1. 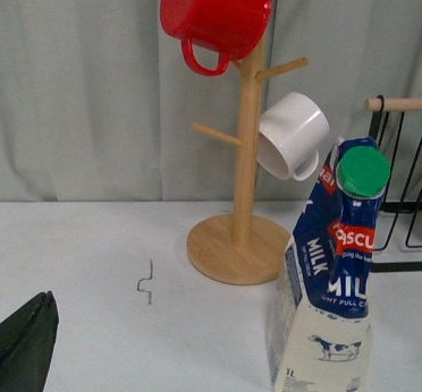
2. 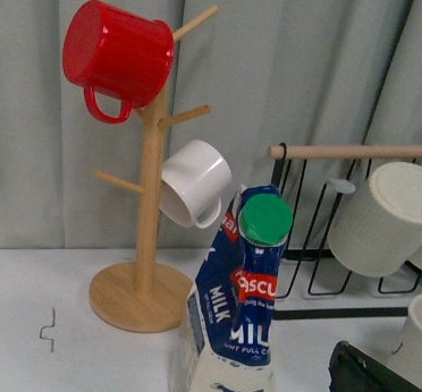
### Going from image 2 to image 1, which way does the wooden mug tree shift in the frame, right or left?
right

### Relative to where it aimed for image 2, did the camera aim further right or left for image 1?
left

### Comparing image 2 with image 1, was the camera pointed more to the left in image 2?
no

